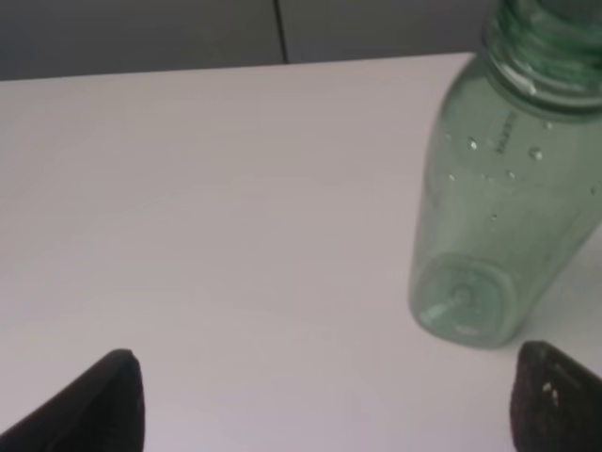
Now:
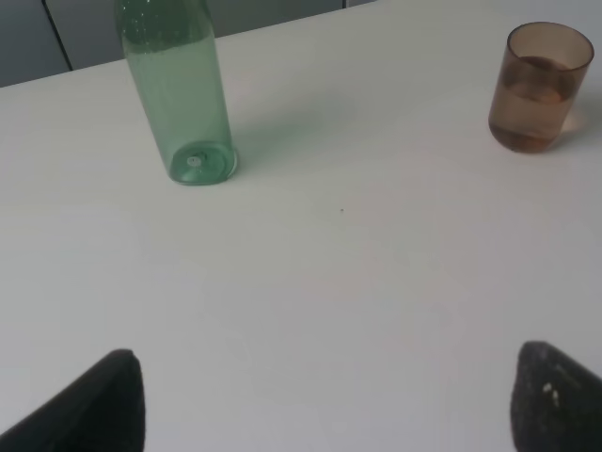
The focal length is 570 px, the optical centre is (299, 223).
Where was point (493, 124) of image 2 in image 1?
out of view
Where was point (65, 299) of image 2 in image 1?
out of view
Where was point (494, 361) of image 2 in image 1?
out of view
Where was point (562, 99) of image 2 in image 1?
out of view
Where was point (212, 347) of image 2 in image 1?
out of view
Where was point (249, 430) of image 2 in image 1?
out of view
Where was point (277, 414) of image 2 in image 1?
out of view
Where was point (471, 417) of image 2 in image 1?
out of view
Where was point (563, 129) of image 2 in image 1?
out of view
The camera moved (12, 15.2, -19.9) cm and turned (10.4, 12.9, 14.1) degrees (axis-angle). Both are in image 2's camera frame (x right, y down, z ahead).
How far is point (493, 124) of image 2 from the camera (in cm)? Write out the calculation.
In image 1: out of view, so can't triangulate
Estimated depth ≈ 52.6 cm
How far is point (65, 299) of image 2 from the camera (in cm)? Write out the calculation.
In image 1: out of view, so can't triangulate
Estimated depth ≈ 44.0 cm
